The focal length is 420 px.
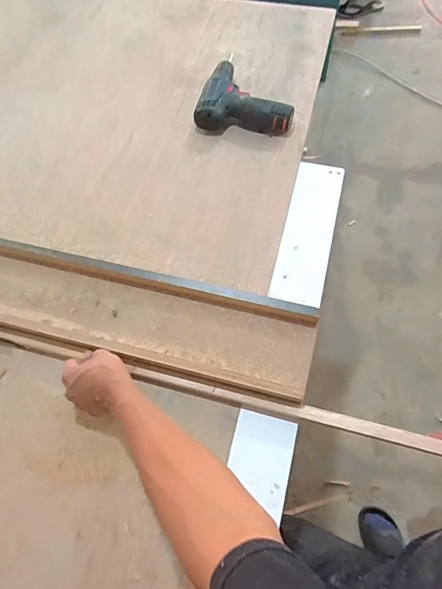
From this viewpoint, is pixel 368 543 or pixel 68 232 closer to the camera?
pixel 68 232

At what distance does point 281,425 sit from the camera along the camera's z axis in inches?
23.37

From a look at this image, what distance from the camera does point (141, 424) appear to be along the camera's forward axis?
17.23 inches

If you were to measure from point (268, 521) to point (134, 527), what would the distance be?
29.4 centimetres

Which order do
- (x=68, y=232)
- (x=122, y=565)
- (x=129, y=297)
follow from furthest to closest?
1. (x=68, y=232)
2. (x=129, y=297)
3. (x=122, y=565)

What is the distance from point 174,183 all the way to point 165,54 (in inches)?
14.61

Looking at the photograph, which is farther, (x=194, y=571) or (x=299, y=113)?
(x=299, y=113)

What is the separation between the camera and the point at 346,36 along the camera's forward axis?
2.08 metres

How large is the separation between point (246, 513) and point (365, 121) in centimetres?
187.0

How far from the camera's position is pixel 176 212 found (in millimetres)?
761

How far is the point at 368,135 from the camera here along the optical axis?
179.8cm

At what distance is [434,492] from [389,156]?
1.29 m

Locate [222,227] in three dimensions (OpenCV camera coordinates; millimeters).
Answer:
(3, -117, 739)

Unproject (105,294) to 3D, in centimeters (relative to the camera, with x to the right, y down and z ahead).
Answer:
(-18.5, 0.0, 67.7)

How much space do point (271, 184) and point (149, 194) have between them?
0.739 ft

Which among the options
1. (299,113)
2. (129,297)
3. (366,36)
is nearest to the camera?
(129,297)

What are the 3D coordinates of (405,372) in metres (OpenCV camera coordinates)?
(0.628, 0.264, 1.436)

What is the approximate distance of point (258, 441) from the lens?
0.58m

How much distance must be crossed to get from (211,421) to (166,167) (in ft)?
1.59

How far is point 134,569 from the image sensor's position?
1.730 ft

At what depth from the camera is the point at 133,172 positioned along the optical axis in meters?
0.82

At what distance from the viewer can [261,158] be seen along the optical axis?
31.57 inches
